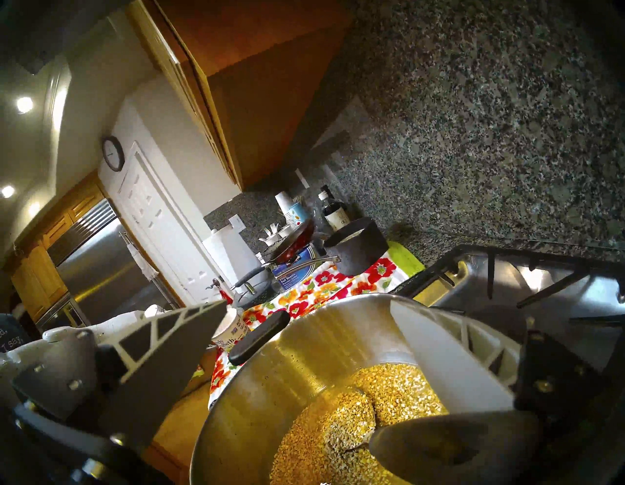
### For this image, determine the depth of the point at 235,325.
511 millimetres.

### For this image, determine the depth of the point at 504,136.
276 millimetres.

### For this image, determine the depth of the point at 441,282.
370 millimetres.

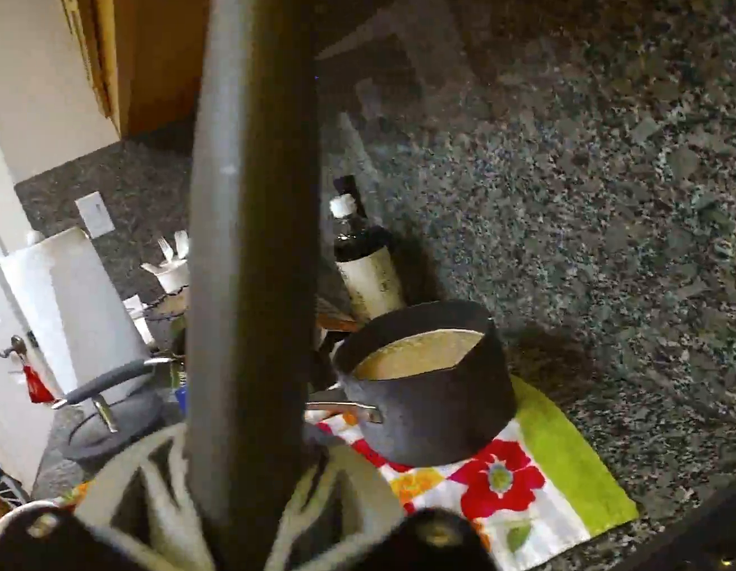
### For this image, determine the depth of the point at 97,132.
1330 millimetres.

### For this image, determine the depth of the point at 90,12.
550 millimetres.

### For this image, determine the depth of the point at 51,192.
1295 millimetres.

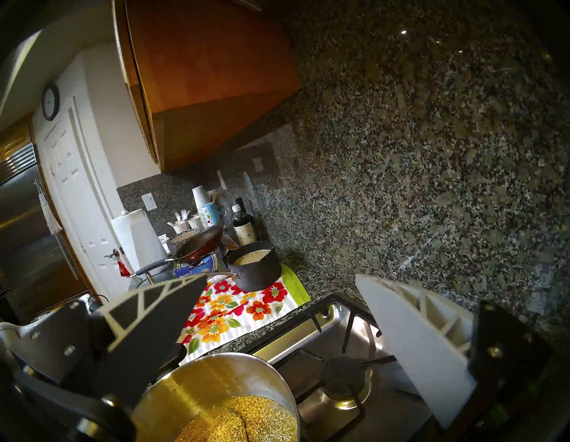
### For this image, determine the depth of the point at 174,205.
1501 millimetres.

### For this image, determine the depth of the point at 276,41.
370 millimetres.

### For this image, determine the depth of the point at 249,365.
252 millimetres.

